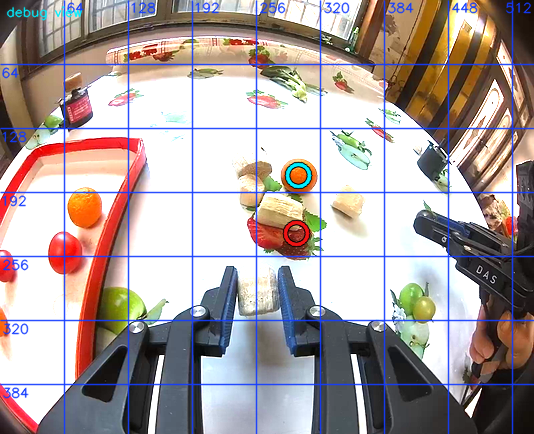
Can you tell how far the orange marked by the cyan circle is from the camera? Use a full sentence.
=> The camera sees the orange marked by the cyan circle at a depth of 0.184 m.
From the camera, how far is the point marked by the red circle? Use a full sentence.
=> The distance between the lens and the point marked by the red circle is 0.177 m.
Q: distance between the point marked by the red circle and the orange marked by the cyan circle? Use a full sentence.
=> Between the point marked by the red circle and the orange marked by the cyan circle, the distance is 0.053 m.
